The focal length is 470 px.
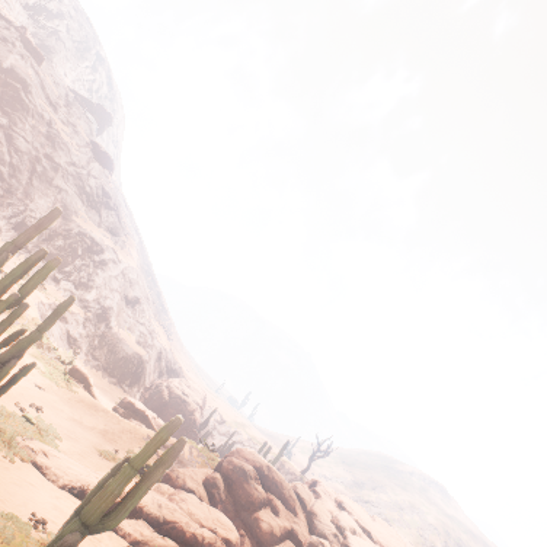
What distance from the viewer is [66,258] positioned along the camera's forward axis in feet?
148

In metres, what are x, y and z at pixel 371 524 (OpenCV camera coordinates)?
(5.01, 12.35, 23.51)

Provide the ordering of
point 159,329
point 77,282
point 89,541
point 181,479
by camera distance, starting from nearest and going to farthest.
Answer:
point 89,541
point 181,479
point 77,282
point 159,329

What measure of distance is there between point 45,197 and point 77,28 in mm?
45102

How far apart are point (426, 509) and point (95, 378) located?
56035 mm

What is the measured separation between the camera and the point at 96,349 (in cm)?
4330

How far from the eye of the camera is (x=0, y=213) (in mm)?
41864

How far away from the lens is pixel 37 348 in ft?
86.4

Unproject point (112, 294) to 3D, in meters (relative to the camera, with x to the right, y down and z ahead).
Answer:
(-15.32, 1.83, 47.78)

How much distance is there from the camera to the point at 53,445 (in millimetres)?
16488

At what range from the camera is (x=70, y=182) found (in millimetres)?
51832

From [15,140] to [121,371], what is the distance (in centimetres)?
2402

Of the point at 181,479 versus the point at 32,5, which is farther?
the point at 32,5

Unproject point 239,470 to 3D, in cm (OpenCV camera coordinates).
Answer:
(-135, 860, 2145)

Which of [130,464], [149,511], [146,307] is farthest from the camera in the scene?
[146,307]

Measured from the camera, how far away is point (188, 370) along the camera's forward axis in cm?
7061

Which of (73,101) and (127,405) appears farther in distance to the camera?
(73,101)

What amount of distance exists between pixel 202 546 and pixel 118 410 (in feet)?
65.2

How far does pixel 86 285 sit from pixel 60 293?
2.98 metres

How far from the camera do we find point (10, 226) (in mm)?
42303

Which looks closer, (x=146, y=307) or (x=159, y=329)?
(x=146, y=307)

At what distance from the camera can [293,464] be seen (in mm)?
64999

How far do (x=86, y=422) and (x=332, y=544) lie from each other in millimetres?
11795
